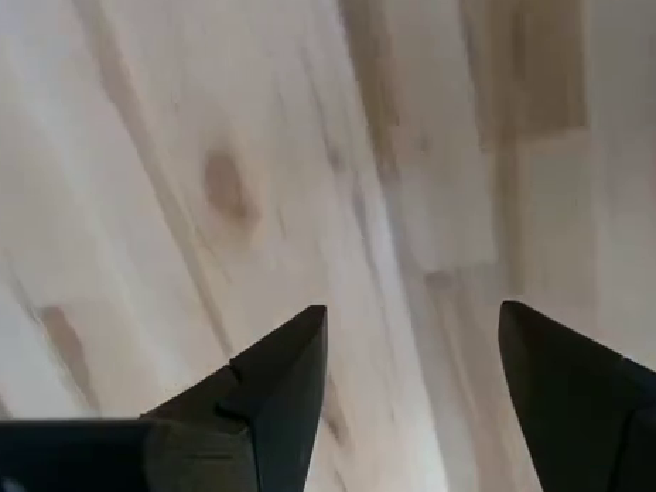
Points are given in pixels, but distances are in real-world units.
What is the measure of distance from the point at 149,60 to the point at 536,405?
182 mm

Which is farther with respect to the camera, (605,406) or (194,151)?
(194,151)

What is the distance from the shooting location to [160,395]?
0.25m

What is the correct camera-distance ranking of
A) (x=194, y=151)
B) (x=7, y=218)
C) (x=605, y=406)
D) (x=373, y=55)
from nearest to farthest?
(x=605, y=406), (x=373, y=55), (x=194, y=151), (x=7, y=218)

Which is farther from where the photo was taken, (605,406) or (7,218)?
(7,218)

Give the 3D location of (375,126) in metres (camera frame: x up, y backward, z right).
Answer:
(0.048, -0.184, 0.020)

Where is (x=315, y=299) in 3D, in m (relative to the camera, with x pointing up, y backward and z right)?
(-0.025, -0.216, -0.005)

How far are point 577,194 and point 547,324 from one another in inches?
4.73

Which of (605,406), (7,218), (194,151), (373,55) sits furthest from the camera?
(7,218)

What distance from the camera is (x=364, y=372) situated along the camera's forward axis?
0.747 feet

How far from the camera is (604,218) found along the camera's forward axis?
18.6 cm

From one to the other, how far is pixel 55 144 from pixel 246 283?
0.10 m

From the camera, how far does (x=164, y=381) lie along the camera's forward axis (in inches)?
9.57

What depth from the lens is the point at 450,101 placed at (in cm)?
17.7

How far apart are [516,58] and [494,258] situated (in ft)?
0.27

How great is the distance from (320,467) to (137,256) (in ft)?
0.48

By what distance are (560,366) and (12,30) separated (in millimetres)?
223

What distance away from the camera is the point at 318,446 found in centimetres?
24.8

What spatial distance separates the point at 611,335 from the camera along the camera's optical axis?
205mm

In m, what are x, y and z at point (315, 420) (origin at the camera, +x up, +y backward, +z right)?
(-0.035, -0.092, -0.002)

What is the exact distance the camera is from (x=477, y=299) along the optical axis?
20.6cm

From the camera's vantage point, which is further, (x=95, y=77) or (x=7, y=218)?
(x=7, y=218)

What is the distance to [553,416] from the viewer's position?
0.249 feet
